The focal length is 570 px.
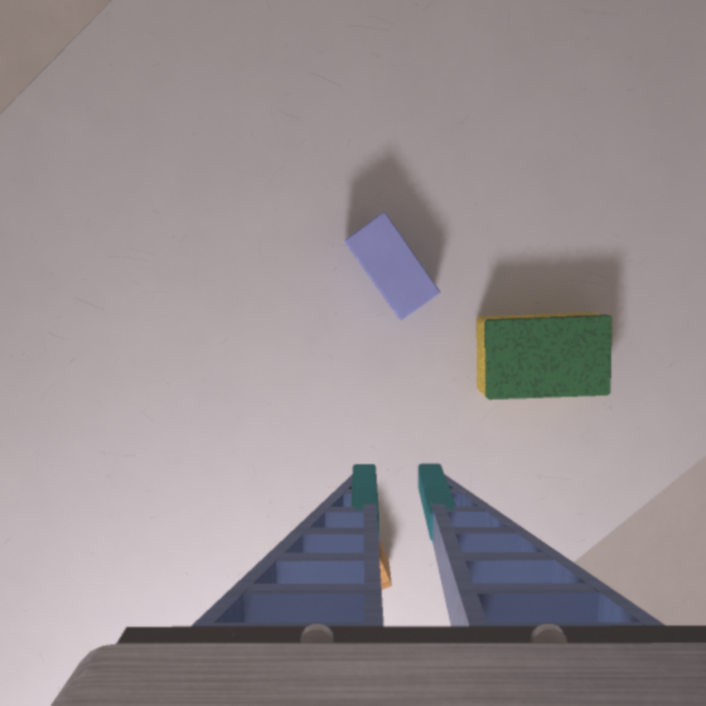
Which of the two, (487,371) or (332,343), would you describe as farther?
(332,343)

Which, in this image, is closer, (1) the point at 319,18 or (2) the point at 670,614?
(1) the point at 319,18

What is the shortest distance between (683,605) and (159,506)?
1.418 m

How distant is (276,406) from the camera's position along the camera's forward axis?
1.592 ft

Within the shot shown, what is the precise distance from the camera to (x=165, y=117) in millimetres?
456

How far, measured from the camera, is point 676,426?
48.5 centimetres

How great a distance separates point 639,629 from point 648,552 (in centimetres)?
152.5

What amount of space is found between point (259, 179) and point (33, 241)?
0.633 feet

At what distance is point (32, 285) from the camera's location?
474mm

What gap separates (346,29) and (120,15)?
17.7 cm

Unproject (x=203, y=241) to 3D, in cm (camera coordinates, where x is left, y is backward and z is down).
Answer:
(12.2, -46.8, -9.1)

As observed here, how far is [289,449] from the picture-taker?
1.608ft

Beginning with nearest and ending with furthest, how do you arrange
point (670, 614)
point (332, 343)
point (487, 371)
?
point (487, 371), point (332, 343), point (670, 614)

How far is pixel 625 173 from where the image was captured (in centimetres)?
45.8

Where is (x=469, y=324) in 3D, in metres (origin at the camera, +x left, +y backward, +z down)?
(-0.097, -0.475, -0.024)

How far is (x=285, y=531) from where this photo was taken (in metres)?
0.500

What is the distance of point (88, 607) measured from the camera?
20.10 inches
